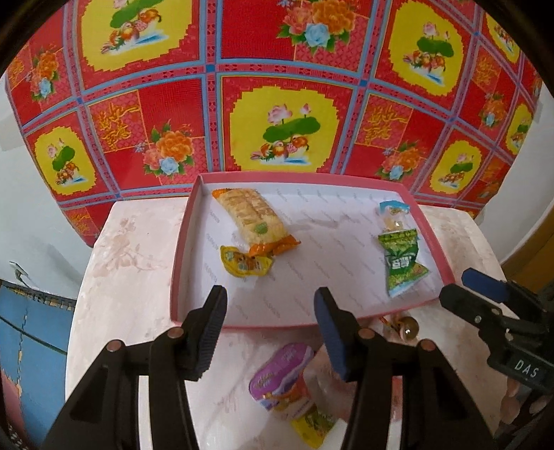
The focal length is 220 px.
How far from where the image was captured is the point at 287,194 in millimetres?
272

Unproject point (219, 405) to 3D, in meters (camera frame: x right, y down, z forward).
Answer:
(-0.042, 0.136, 0.117)

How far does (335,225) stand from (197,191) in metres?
0.165

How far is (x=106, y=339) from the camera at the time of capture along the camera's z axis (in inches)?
5.05

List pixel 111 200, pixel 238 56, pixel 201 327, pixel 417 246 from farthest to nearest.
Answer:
1. pixel 111 200
2. pixel 417 246
3. pixel 238 56
4. pixel 201 327

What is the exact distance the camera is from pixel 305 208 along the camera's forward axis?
0.261 m

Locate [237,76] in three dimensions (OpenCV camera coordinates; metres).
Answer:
(-0.035, -0.137, 0.162)

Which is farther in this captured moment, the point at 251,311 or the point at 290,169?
the point at 290,169

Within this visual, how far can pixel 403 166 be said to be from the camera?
0.852ft

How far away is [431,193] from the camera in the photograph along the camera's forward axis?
0.303 m

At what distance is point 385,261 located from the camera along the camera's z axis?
22.2 cm

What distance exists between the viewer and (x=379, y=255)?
0.741ft

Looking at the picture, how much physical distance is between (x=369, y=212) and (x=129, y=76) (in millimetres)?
322

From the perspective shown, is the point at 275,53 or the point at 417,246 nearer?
the point at 275,53

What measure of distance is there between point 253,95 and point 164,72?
9.1 cm

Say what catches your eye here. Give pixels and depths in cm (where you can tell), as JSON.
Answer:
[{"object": "orange cracker pack", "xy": [252, 220], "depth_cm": 20.7}, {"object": "pink-rimmed white tray", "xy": [179, 248], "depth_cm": 17.2}, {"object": "green snack bag", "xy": [401, 266], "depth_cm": 18.9}, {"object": "marble-look table", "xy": [118, 276], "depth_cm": 17.2}, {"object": "purple-lidded cup snack", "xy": [281, 379], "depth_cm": 12.5}, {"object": "blue-topped clear packet", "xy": [393, 214]}]

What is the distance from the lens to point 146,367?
53 millimetres

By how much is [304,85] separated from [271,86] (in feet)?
0.104
